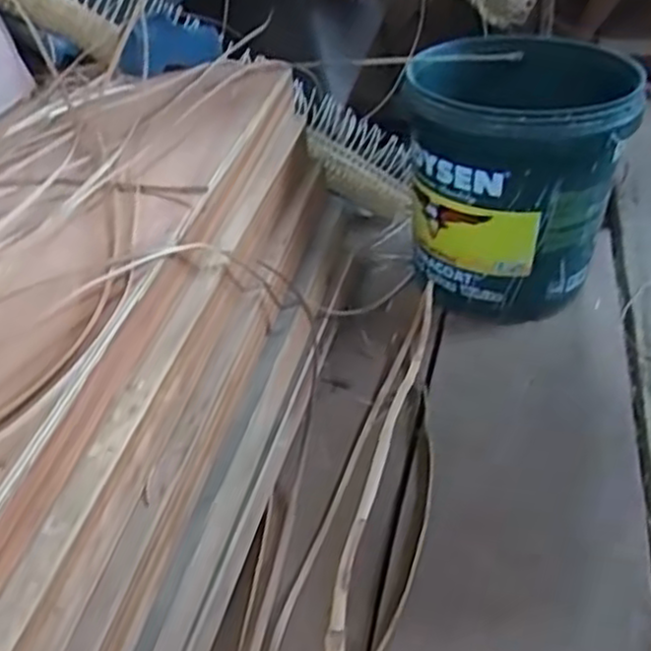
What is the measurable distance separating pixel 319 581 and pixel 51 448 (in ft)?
1.17

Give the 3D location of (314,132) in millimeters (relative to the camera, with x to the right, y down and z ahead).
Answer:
(-18, -322, 1297)

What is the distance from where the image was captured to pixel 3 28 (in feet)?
3.23

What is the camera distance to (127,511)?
0.60 m

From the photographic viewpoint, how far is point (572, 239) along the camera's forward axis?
1.10 metres

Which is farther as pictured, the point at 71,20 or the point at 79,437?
the point at 71,20

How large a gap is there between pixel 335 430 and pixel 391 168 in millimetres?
580

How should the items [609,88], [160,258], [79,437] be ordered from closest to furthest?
[79,437] < [160,258] < [609,88]

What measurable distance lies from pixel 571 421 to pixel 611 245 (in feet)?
1.75

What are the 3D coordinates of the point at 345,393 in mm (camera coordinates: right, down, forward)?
(27, 92, 1055)

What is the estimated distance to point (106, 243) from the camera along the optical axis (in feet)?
2.32

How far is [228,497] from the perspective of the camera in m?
0.76

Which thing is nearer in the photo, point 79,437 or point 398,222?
point 79,437

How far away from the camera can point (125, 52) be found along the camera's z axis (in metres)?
1.01

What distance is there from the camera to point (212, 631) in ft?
2.44

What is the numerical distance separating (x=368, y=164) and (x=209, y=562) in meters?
0.85

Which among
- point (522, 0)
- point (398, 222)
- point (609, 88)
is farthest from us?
point (522, 0)

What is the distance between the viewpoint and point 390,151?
1.38 metres

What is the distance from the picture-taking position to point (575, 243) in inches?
43.80

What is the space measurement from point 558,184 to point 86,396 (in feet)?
2.32

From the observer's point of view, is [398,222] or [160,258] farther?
[398,222]

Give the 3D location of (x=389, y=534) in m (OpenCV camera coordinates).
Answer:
(0.073, 0.239, 0.888)

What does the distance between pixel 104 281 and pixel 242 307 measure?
0.24 metres
